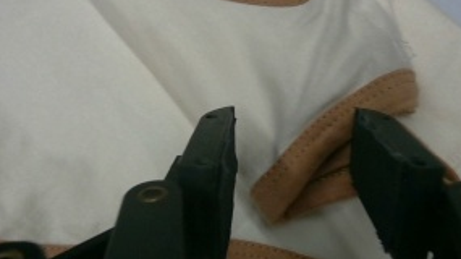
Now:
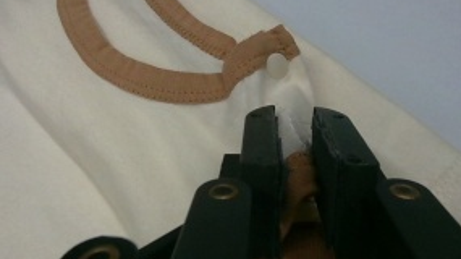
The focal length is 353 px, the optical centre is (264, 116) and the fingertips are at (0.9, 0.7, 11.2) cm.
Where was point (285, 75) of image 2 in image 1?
out of view
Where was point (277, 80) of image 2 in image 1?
out of view
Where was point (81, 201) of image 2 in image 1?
[149, 97]
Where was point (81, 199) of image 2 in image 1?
[149, 96]
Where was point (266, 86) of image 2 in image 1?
out of view
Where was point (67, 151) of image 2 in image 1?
[134, 50]
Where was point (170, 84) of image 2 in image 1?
out of view
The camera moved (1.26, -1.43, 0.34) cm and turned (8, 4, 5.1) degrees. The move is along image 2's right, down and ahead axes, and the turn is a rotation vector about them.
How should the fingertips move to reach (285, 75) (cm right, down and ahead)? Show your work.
Same point in image 1: out of view, so can't triangulate
Depth: about 12.6 cm
Right of the camera = (x - centre x) * depth / focal length = (285 - 264) * 12.6 / 353 = 0.7 cm
Down from the camera = (y - centre y) * depth / focal length = (75 - 116) * 12.6 / 353 = -1.5 cm
Offset = (right, down, depth) - fingertips = (0.7, -1.5, 12.6) - (0.9, 0.7, 11.2) = (-0.2, -2.2, 1.4) cm
Would closing now pinch that exact spot? no
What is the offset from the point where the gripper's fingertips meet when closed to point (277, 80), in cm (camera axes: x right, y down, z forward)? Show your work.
Same point in image 1: out of view, so can't triangulate
Depth: about 12.6 cm
Right of the camera = (x - centre x) * depth / focal length = (277 - 264) * 12.6 / 353 = 0.5 cm
Down from the camera = (y - centre y) * depth / focal length = (80 - 116) * 12.6 / 353 = -1.3 cm
Offset = (right, down, depth) - fingertips = (0.5, -1.3, 12.6) - (0.9, 0.7, 11.2) = (-0.4, -2.0, 1.4) cm
Would closing now pinch that exact spot? no
